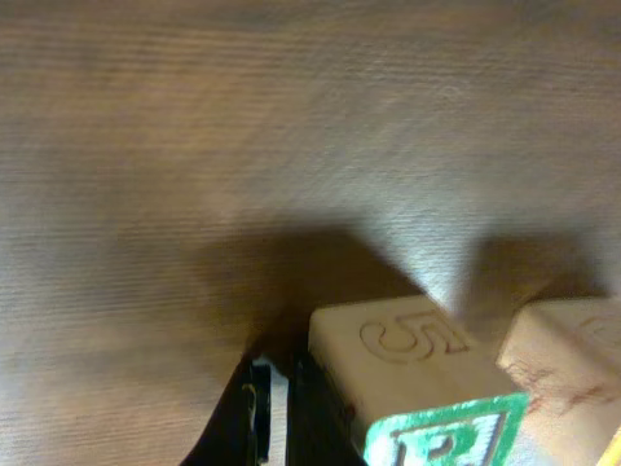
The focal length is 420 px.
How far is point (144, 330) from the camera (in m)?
0.087
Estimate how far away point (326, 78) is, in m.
0.073
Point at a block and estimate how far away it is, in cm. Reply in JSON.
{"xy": [434, 405], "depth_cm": 7.3}
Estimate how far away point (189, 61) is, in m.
0.068
